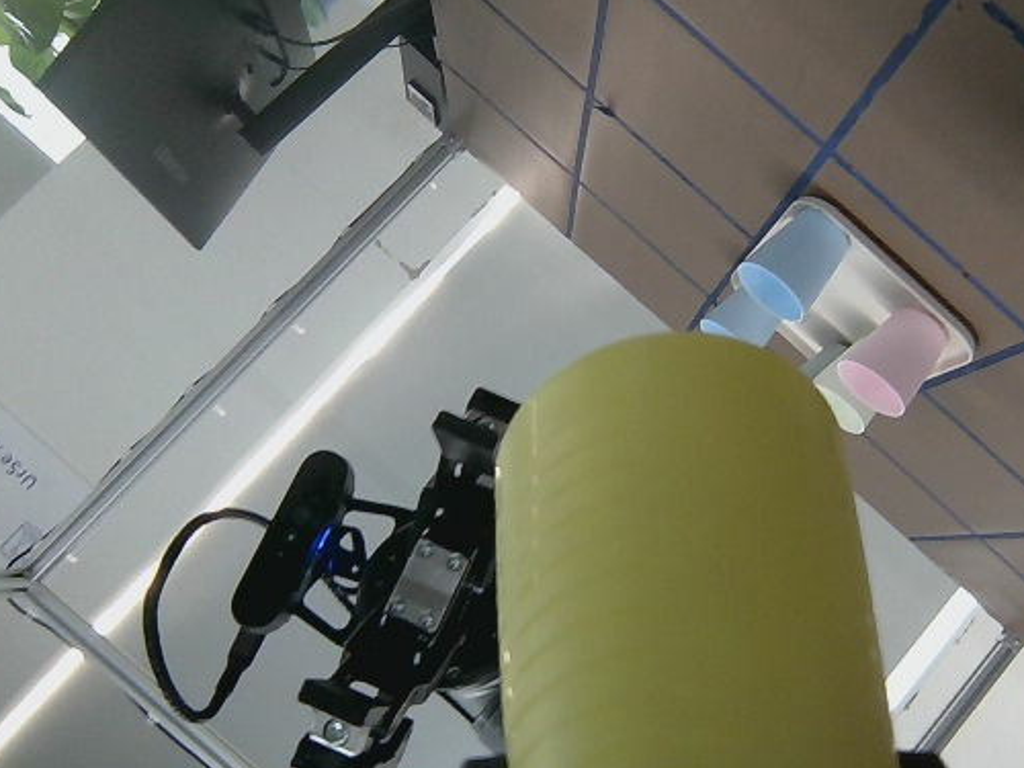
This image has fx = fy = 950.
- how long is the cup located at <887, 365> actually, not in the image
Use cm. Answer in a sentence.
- The longest side of the cup located at <887, 365> is approximately 10.0 centimetres.
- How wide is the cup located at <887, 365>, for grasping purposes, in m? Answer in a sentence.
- Edge to edge, the cup located at <887, 365> spans 0.066 metres.
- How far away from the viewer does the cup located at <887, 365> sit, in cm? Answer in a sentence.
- The estimated depth of the cup located at <887, 365> from the camera is 86.7 centimetres.
